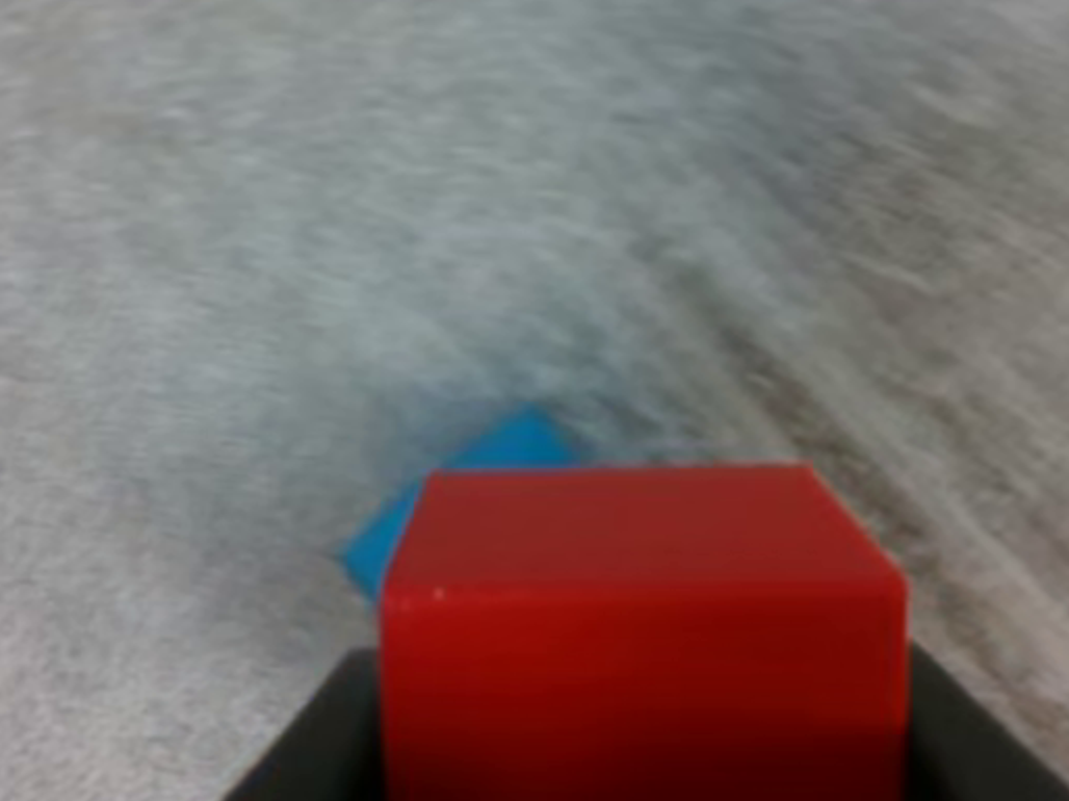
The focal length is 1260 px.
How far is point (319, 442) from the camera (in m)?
0.238
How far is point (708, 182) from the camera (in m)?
0.234
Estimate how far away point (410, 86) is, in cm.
23.2
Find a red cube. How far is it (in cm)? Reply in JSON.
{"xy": [645, 664], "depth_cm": 9.2}
